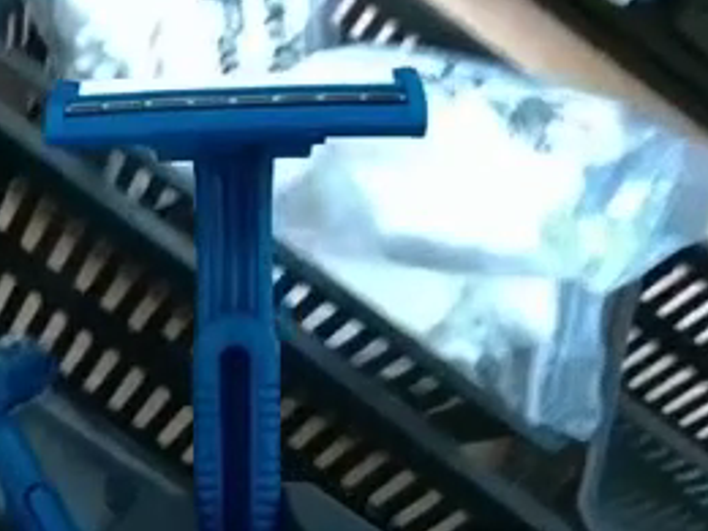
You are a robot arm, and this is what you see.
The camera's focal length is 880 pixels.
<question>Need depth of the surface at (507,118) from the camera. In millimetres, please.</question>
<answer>202 mm</answer>
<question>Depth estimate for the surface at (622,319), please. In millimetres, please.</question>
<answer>219 mm</answer>
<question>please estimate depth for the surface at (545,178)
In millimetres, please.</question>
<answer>200 mm</answer>
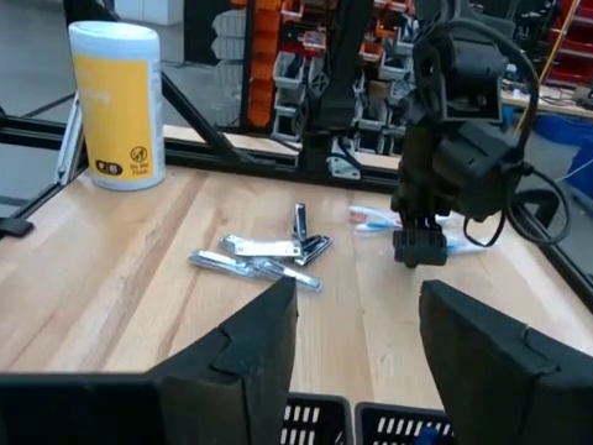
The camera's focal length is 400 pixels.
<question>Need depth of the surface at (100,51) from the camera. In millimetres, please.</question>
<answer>494 mm</answer>
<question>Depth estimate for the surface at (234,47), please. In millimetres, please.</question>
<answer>2567 mm</answer>
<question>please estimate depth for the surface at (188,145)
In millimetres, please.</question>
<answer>722 mm</answer>
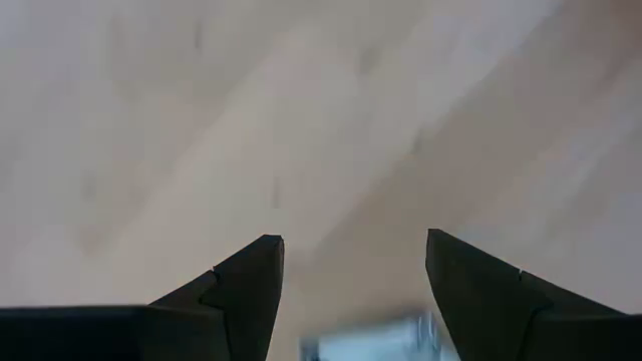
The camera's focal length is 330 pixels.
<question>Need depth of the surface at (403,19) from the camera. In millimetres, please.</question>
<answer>175 mm</answer>
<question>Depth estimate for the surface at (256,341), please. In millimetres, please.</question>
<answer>77 mm</answer>
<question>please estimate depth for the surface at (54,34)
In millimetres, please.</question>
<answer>202 mm</answer>
